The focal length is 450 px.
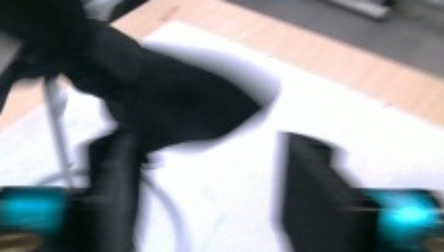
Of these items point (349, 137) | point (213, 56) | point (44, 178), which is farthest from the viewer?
point (213, 56)

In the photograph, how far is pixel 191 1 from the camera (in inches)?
24.13

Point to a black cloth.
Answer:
(64,33)

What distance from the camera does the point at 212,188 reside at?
1.147 ft

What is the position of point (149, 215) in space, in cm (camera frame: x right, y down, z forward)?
(-5.4, 6.6, 32.2)

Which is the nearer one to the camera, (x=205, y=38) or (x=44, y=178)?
(x=44, y=178)

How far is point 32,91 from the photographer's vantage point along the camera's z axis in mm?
415

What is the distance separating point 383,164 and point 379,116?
6.3cm

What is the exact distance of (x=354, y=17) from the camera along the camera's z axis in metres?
1.96

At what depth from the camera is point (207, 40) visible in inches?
20.11

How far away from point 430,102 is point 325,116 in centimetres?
13.9

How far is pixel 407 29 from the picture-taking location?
1.92m

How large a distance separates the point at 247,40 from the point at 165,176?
0.25m

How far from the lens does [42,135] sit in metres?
0.37

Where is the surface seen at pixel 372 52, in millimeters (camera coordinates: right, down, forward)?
(549, -269, 1770)

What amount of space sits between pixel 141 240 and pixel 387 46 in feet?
5.55

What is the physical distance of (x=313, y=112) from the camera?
0.43 m
